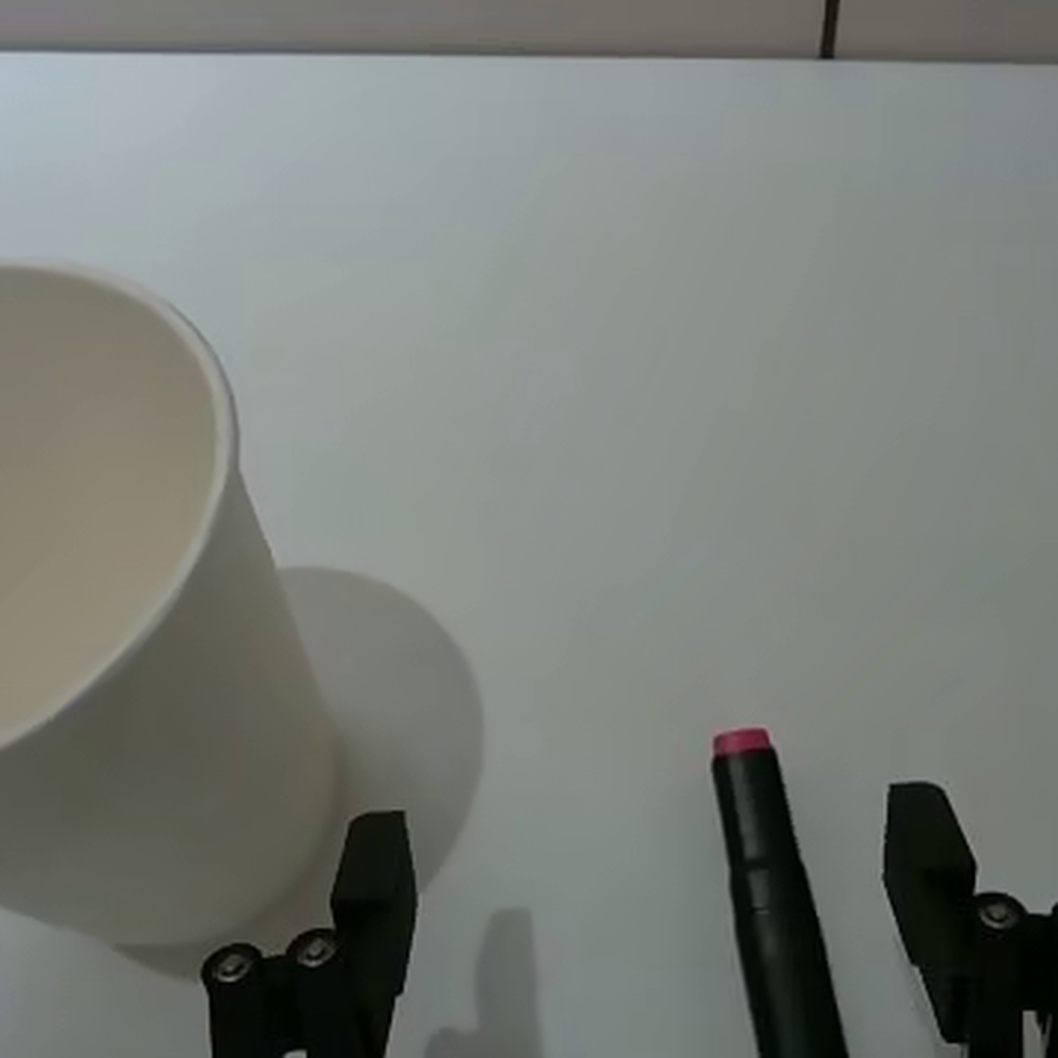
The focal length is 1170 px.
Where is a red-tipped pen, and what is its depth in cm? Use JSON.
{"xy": [767, 891], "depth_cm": 21.6}
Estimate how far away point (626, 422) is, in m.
0.301
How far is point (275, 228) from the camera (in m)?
0.349
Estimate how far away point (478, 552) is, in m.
0.280
